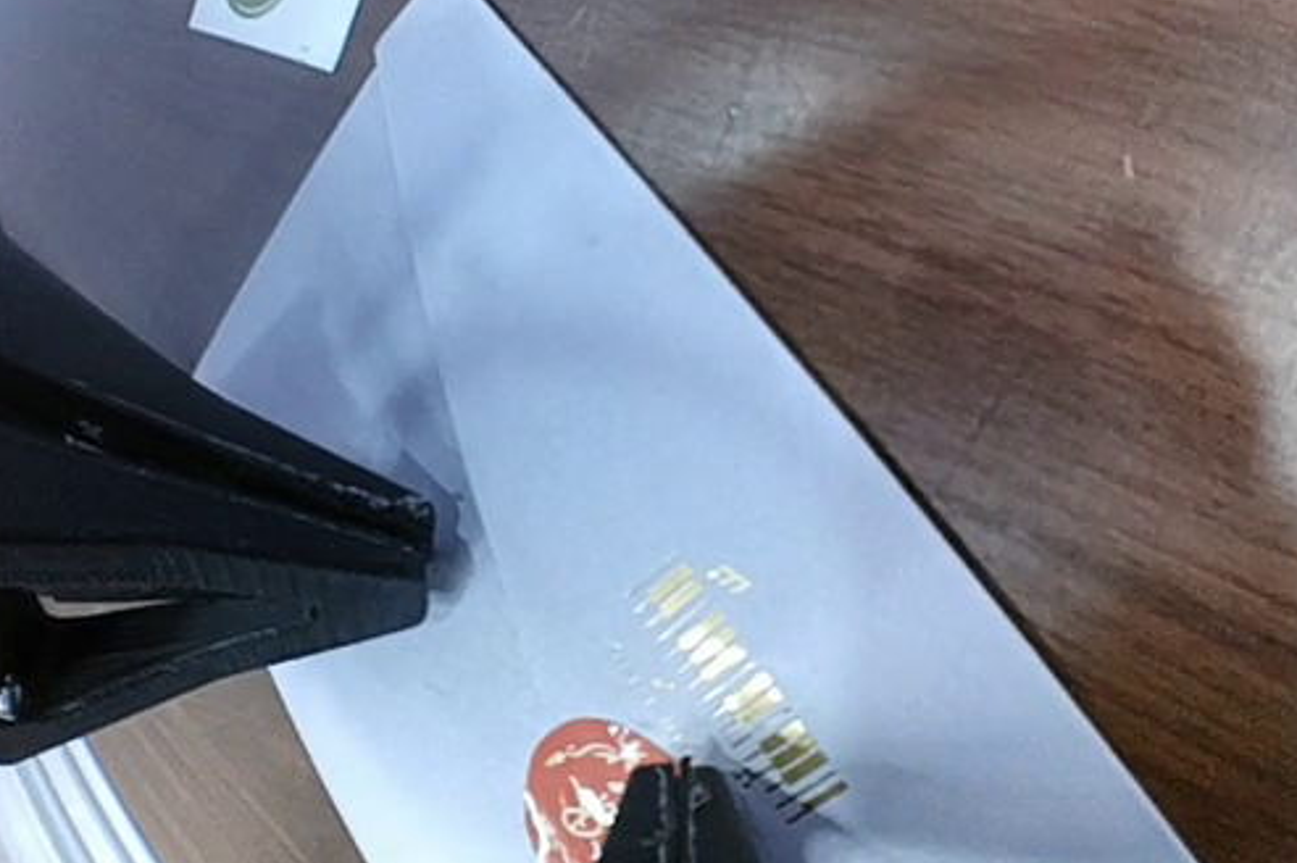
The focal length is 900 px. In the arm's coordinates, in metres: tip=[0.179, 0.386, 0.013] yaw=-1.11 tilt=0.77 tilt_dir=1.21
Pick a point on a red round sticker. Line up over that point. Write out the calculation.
Red round sticker: pixel (582, 764)
Where the gripper would land: (698, 797)
Error right in the picture ≈ -0.017 m
Error up in the picture ≈ 0.002 m
Picture right, in the arm's axes = (cos(yaw), sin(yaw)) = (cos(-1.11), sin(-1.11)) = (0.445, -0.896)
Picture up, in the arm's axes = (-sin(yaw), cos(yaw)) = (0.896, 0.445)
Move = error right * picture right + error up * picture up = -0.017 * (0.445, -0.896) + 0.002 * (0.896, 0.445) = (-0.006, 0.016) m
Goal = tip + move = (0.179, 0.386) + (-0.006, 0.016) = (0.173, 0.402) m
Length of the move = sqrt((-0.006)^2 + 0.016^2) = 0.017 m
Lined up before moving (within 0.02 m)? 0.017 < 0.02, so yes
